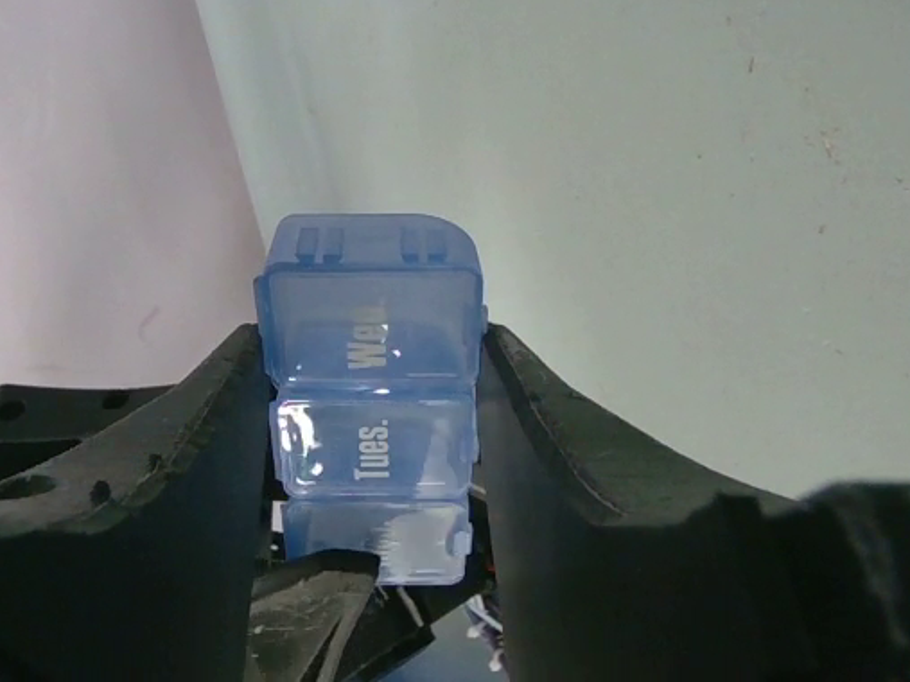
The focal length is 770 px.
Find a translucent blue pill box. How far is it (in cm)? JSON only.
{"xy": [370, 286], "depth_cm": 14.3}
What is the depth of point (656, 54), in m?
0.30
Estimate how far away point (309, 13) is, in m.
0.53
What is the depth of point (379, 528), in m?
0.16
